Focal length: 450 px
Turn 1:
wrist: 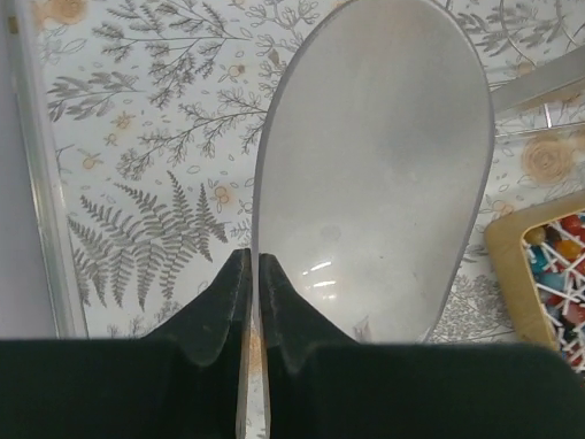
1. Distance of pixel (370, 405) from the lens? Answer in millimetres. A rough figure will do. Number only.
31
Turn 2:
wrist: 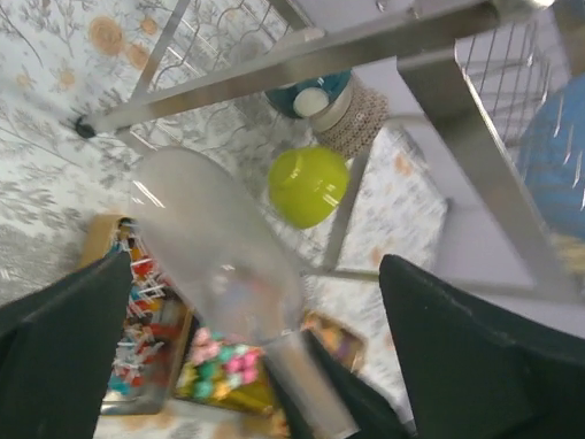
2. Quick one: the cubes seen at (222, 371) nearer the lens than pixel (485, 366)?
nope
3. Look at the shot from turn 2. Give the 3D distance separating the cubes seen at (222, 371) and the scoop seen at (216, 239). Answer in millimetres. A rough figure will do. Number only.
419
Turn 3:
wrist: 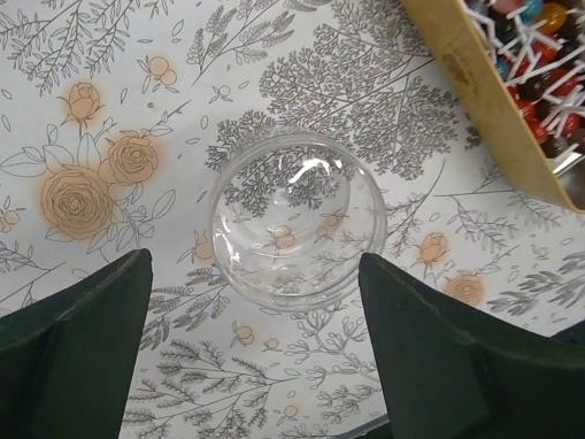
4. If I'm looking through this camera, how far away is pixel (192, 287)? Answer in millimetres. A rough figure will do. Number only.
271
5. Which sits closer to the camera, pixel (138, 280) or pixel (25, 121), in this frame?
pixel (138, 280)
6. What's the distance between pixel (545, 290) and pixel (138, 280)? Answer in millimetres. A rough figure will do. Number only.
276
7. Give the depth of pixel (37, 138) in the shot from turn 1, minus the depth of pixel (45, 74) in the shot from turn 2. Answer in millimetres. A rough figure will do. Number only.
-60
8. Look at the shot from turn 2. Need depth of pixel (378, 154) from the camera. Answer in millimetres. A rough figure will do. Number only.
874
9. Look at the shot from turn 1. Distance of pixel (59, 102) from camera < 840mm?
yep
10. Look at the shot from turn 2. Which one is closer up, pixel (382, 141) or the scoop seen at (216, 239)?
scoop seen at (216, 239)
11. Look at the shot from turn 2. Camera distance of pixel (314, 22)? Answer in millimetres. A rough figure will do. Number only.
729
